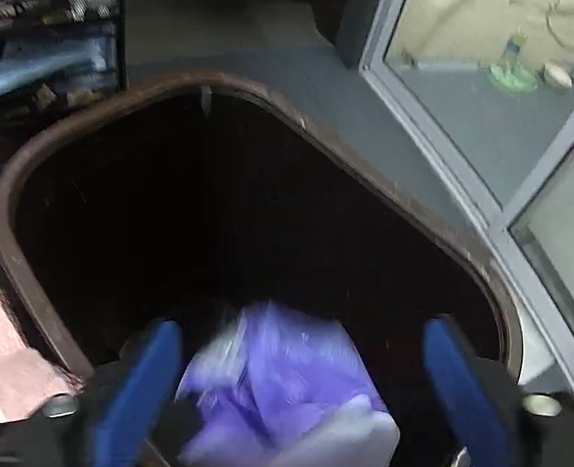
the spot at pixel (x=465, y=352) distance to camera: 3.6 inches
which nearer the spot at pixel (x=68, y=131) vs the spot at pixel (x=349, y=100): the spot at pixel (x=68, y=131)
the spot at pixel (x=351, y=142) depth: 50.2 inches
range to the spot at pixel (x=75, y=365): 6.3 inches
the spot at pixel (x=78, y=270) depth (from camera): 12.3 inches
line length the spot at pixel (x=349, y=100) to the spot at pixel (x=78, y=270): 50.1 inches
